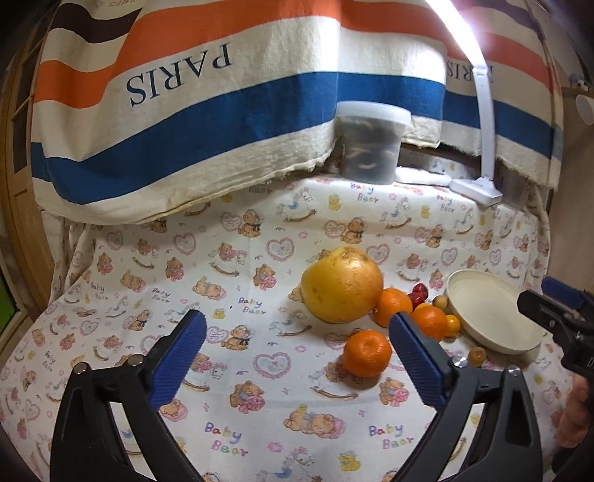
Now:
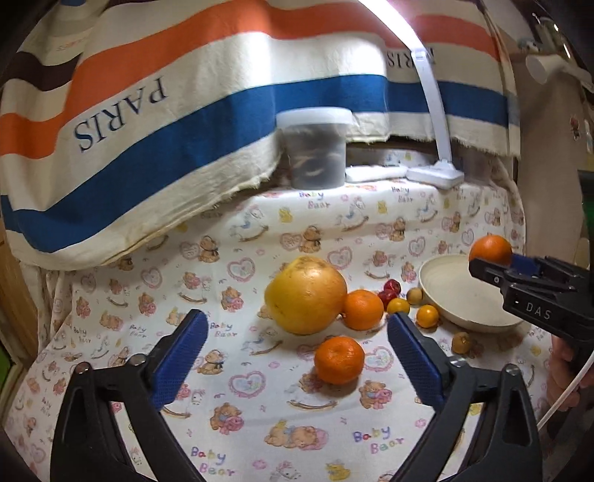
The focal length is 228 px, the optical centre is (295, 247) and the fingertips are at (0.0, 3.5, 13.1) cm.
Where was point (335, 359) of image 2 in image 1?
[366, 352]
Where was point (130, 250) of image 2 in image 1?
[170, 212]
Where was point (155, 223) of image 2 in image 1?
[202, 189]
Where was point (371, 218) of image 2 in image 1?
[413, 221]
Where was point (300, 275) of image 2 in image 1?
[343, 264]
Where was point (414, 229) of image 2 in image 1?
[450, 239]
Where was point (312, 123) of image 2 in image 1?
[373, 117]
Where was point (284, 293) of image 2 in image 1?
[325, 279]
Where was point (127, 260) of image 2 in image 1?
[161, 222]
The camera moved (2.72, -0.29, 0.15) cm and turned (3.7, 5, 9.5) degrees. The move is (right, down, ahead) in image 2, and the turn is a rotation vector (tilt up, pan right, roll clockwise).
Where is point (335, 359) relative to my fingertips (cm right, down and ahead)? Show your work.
Same point in image 1: (366, 352)
Lens distortion: too large to triangulate
Depth by eye ≈ 17.3 cm
Right of the camera ≈ 3.4 cm
Down from the camera ≈ 9.4 cm
Offset = (right, down, depth) − fingertips = (3.4, 9.4, 17.3) − (0.0, 3.5, 13.1) = (3.4, 5.9, 4.2) cm
Would the fingertips close on that exact spot? no
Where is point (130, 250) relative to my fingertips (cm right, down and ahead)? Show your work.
Same point in image 1: (170, 212)
Lens distortion: too large to triangulate
Depth by eye ≈ 20.7 cm
Right of the camera ≈ -18.5 cm
Down from the camera ≈ 0.3 cm
Offset = (right, down, depth) − fingertips = (-18.5, 0.3, 20.7) − (0.0, 3.5, 13.1) = (-18.5, -3.2, 7.6) cm
Would the fingertips close on that exact spot? no
